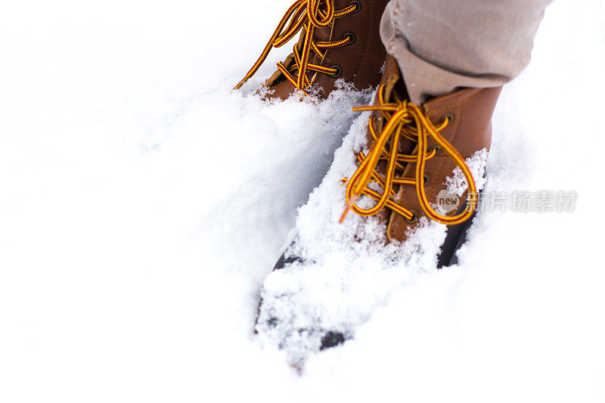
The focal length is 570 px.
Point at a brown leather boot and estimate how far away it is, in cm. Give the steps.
Position in the image: (387, 205)
Opposite edges: (274, 343), (478, 89)
Span in pixels = √((478 - 274)² + (343 - 89)²) = 326 px
Real span ≈ 28.0 cm
Depth = focal length · real span / span in pixels = 570 · 28.0 / 326 = 49.0 cm
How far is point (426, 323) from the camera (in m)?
0.491
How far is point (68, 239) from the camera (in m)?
0.545
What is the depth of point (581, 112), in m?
0.622
